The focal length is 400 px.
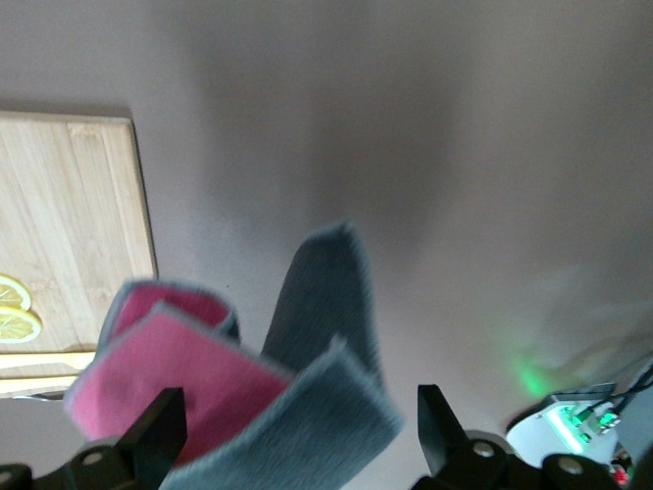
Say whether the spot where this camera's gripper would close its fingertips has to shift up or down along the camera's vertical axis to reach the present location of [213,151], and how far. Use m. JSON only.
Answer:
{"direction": "up", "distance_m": 0.138}

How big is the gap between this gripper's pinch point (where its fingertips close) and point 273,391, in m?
0.014

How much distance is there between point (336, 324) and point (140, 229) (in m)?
0.219

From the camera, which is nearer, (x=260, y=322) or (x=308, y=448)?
(x=308, y=448)

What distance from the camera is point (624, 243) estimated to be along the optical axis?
501 millimetres

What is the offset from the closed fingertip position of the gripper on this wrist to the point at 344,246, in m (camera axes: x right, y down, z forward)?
(0.022, -0.060, 0.121)

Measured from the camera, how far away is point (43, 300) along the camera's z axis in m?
0.368

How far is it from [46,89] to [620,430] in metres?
0.971

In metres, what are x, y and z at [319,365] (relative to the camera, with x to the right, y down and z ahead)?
(-0.003, 0.042, 0.139)

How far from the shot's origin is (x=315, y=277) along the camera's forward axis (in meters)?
0.246

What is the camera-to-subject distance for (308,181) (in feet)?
1.172

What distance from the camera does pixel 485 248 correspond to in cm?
45.3

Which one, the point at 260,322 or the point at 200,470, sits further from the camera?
the point at 260,322

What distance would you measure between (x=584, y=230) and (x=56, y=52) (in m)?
0.542

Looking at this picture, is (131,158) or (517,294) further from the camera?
(517,294)

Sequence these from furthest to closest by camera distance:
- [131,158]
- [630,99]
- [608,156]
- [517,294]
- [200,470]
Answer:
[517,294] → [608,156] → [630,99] → [131,158] → [200,470]

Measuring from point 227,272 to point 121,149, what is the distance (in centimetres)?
15.4

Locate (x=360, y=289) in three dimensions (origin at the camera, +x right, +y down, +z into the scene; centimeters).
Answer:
(1.9, 2.5, 23.5)

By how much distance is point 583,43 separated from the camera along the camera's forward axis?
1.081 feet

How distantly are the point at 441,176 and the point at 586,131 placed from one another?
151 millimetres

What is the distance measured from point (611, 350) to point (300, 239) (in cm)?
60.1

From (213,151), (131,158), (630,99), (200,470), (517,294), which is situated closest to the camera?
(200,470)

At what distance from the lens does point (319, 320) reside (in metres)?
0.216

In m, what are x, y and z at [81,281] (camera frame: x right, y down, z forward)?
(-0.229, 0.032, 0.362)

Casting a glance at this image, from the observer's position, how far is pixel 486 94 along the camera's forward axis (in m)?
0.340

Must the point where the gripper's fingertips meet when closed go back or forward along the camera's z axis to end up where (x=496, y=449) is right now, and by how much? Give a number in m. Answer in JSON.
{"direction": "back", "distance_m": 0.061}

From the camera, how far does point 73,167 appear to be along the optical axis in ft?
0.976
